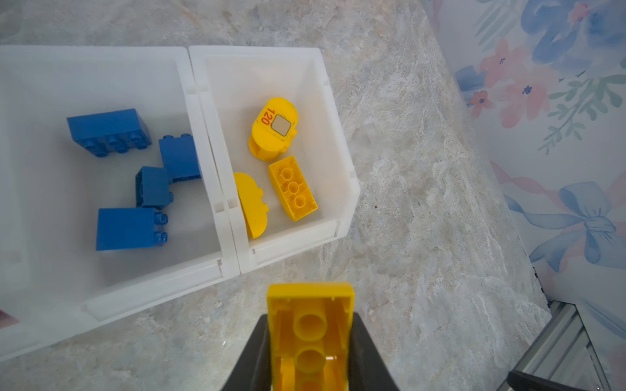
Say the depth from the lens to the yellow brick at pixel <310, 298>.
I'd say 7.9 cm.
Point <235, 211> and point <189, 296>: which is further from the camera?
Probably point <189, 296>.
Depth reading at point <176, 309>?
Looks like 21.4 cm.
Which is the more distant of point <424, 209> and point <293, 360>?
I think point <424, 209>.
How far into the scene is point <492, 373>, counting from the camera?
33.3 cm or so.
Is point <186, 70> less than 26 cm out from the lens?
Yes
